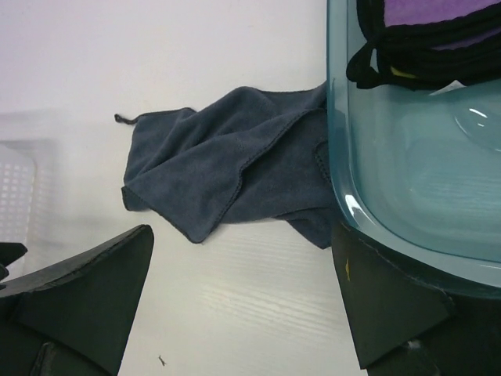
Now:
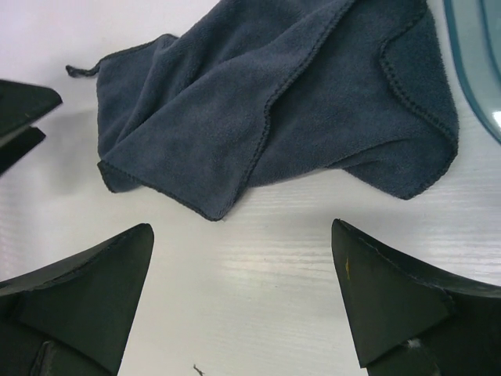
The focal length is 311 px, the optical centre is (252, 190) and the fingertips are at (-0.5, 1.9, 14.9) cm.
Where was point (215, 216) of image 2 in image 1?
[196, 240]
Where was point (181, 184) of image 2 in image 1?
[176, 212]
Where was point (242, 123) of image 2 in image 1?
[224, 178]
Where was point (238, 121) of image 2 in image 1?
[222, 176]
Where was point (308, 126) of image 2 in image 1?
[265, 188]
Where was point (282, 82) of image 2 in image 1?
[251, 157]
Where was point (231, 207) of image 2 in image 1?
[208, 234]
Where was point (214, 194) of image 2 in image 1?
[198, 224]
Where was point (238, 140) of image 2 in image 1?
[220, 189]
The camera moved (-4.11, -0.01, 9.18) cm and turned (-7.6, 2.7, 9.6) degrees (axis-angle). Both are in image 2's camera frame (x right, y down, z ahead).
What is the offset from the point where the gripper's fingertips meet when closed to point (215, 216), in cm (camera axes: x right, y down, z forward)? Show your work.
Same point in image 1: (196, 240)
Lens distortion: small
With the camera's turn undone = (196, 240) rotated by (7.6, -2.7, -9.6) degrees = (187, 209)
Shift in x = 187 - 215 = -28 px
Pixels from centre = 187 - 252 = -65 px
Depth = (focal length * move right - pixels from centre * move ahead) / shift = (311 * (-4.11) - (-65) * 9.18) / (-28) = (-1278.21 - (-596.7)) / (-28) = -681.51 / (-28) = 24.3 cm
Right of the camera = (x - centre x) * depth / focal length = (215 - 252) * 24.3 / 311 = -2.9 cm
Down from the camera = (y - centre y) * depth / focal length = (216 - 190) * 24.3 / 311 = 2.0 cm
Offset = (right, down, depth) - fingertips = (-2.9, 2.0, 24.3) - (-0.5, 1.9, 14.9) = (-2.4, 0.1, 9.4) cm
Would the fingertips close on that exact spot? no
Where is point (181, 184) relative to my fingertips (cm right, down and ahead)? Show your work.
Same point in image 1: (176, 212)
Lens distortion: small
With the camera's turn undone = (176, 212) rotated by (7.6, -2.7, -9.6) degrees = (162, 185)
Shift in x = 162 - 181 = -19 px
Pixels from centre = 162 - 252 = -90 px
Depth = (focal length * move right - pixels from centre * move ahead) / shift = (311 * (-4.11) - (-90) * 9.18) / (-19) = (-1278.21 - (-826.2)) / (-19) = -452.01 / (-19) = 23.8 cm
Right of the camera = (x - centre x) * depth / focal length = (181 - 252) * 23.8 / 311 = -5.4 cm
Down from the camera = (y - centre y) * depth / focal length = (184 - 190) * 23.8 / 311 = -0.5 cm
Offset = (right, down, depth) - fingertips = (-5.4, -0.5, 23.8) - (-0.5, 1.9, 14.9) = (-4.9, -2.4, 8.9) cm
Would the fingertips close on that exact spot? no
